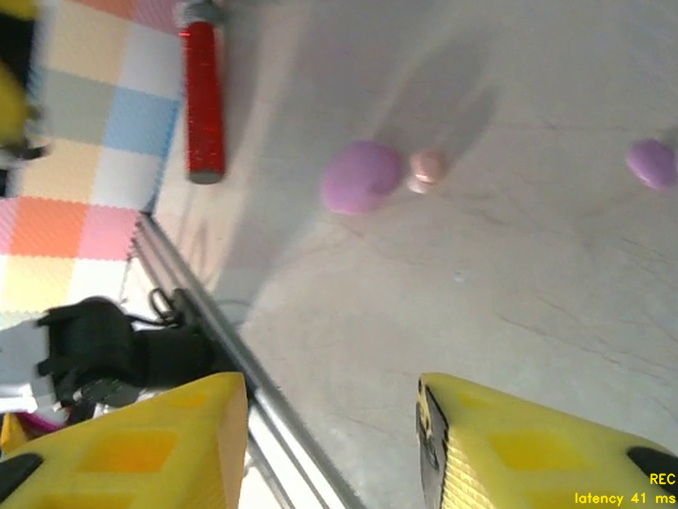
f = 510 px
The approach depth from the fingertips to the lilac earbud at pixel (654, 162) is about 5 inches.
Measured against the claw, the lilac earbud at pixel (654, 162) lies right.
